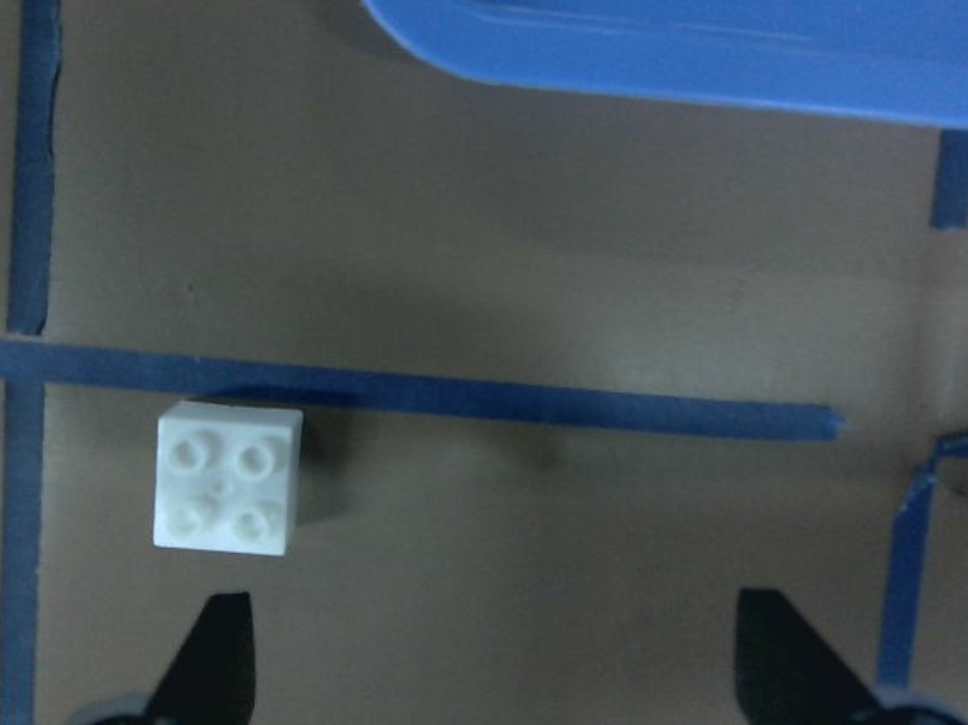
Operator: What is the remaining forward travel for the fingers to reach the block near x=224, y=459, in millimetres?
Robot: ~22 mm
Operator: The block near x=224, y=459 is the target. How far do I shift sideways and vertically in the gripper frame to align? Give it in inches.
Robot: 2.4 in left; 0.9 in up
